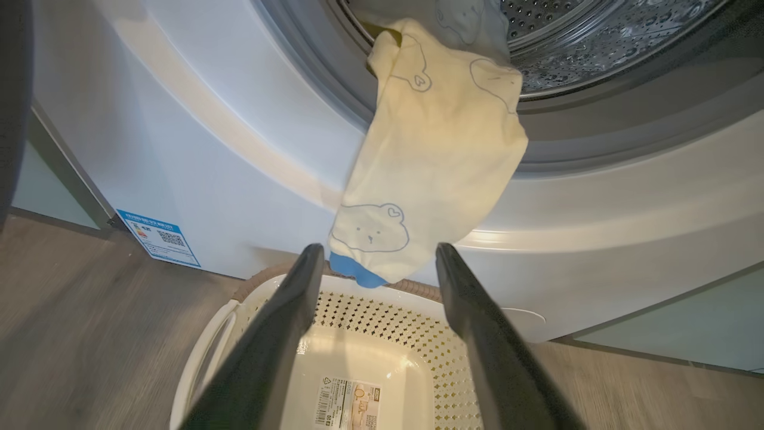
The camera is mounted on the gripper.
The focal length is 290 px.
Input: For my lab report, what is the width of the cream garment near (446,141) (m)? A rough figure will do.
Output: 0.10 meters
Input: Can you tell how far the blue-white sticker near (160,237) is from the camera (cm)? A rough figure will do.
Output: 34 centimeters
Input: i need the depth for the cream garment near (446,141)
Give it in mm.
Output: 189 millimeters
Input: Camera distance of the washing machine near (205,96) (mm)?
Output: 189 millimeters
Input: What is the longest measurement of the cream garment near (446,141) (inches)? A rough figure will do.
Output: 8 inches
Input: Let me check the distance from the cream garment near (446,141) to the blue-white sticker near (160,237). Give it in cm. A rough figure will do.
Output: 34 centimeters
